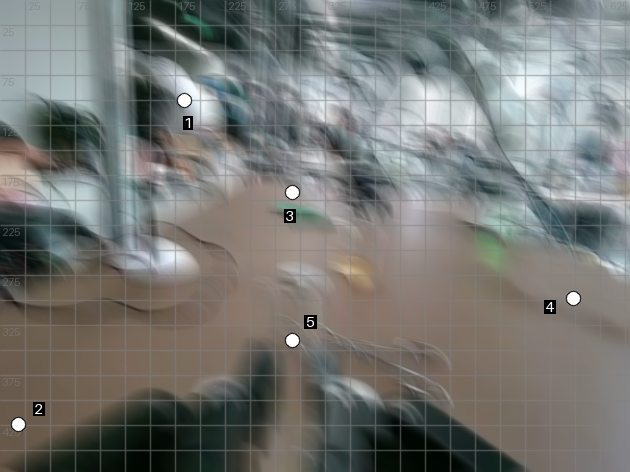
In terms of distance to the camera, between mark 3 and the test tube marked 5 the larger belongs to mark 3.
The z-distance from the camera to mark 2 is 34.0 centimeters.
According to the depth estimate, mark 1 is 67.9 centimeters from the camera.
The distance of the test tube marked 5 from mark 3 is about 152.9 centimeters.
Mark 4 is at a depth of 75.7 centimeters.
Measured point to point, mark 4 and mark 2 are 88.5 centimeters apart.
